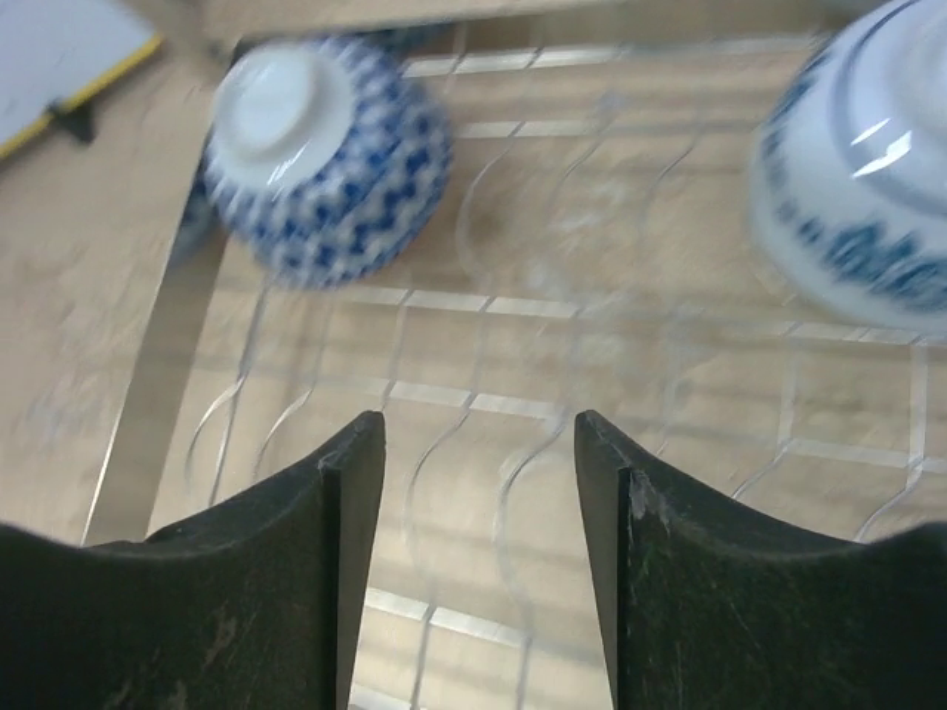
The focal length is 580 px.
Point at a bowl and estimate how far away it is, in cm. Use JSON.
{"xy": [327, 156], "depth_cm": 22.5}
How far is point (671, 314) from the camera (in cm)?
26.4
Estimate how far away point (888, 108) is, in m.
0.160
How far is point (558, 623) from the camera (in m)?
0.247
